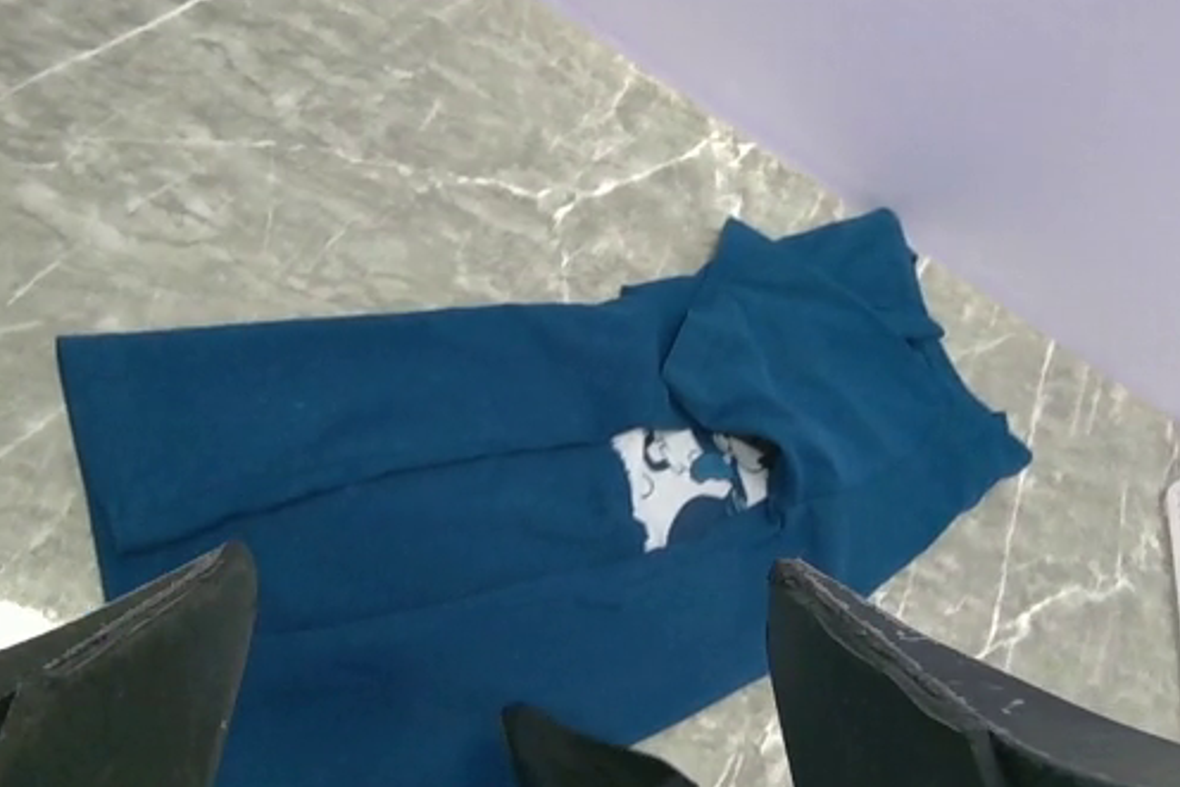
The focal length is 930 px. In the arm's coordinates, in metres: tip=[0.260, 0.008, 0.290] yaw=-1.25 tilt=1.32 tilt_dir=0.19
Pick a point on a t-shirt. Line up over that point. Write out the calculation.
T-shirt: at (431, 460)
Going straight down, the gripper lands at: (200, 743)
Offset right in the image ~ 0.087 m
Offset up in the image ~ 0.141 m
Image right, in the arm's axes = (cos(yaw), sin(yaw)) = (cos(-1.25), sin(-1.25)) = (0.315, -0.949)
Image up, in the arm's axes = (-sin(yaw), cos(yaw)) = (0.949, 0.315)
Move = offset right * image right + offset up * image up = 0.087 * (0.315, -0.949) + 0.141 * (0.949, 0.315) = (0.161, -0.038) m
New position = tip + move = (0.260, 0.008) + (0.161, -0.038) = (0.421, -0.030) m
Distance to move = sqrt(0.161**2 + (-0.038)**2) = 0.165 m
Lined up already (within 0.02 m)? 0.165 >= 0.02, so no
